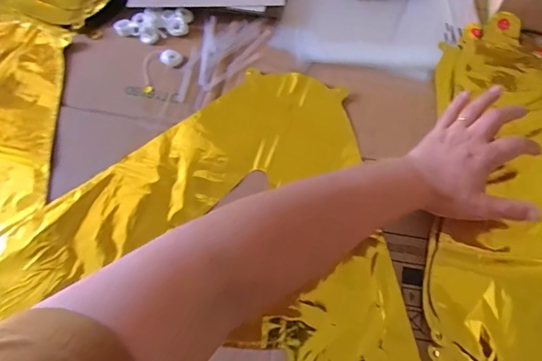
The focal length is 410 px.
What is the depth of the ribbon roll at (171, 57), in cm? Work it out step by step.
Edges: (158, 58), (184, 58)
Physical span ≈ 3.0 cm
Apparent span = 184 - 158 = 26 px
Depth = focal length × physical span / apparent span = 410 × 3.0 / 26 = 47.3 cm
